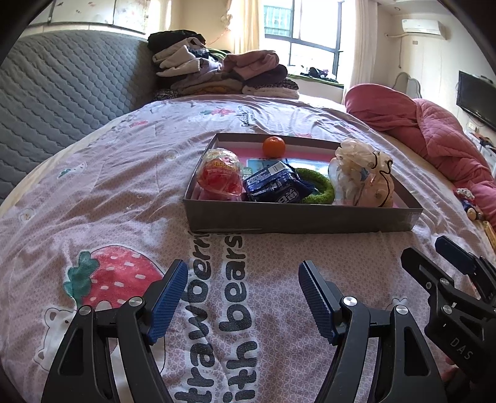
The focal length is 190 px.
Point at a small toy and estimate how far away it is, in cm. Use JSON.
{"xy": [274, 146], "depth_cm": 31.1}
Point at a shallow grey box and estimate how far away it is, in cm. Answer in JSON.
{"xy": [207, 216], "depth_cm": 17.7}
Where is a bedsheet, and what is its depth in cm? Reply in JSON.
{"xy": [105, 209], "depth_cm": 20.3}
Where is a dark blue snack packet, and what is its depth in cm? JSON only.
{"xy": [276, 183], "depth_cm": 18.3}
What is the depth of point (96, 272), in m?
0.126
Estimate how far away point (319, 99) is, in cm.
124.7
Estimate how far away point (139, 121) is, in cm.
51.5
